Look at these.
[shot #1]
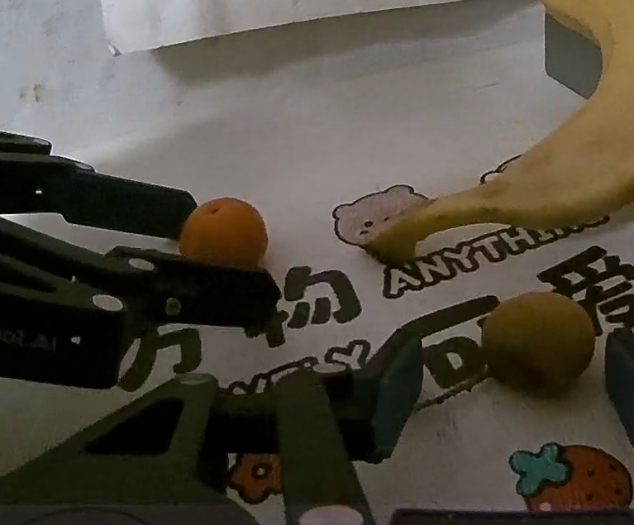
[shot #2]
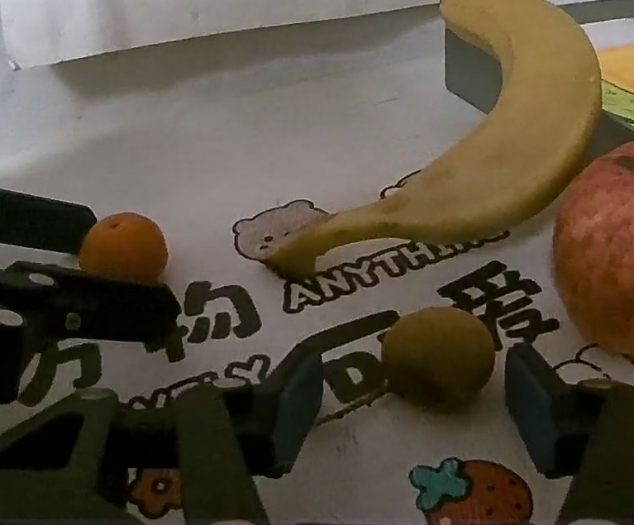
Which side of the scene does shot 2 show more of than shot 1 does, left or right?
right

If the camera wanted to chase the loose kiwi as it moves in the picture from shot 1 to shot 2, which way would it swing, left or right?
left

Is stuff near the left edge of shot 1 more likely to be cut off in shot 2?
yes

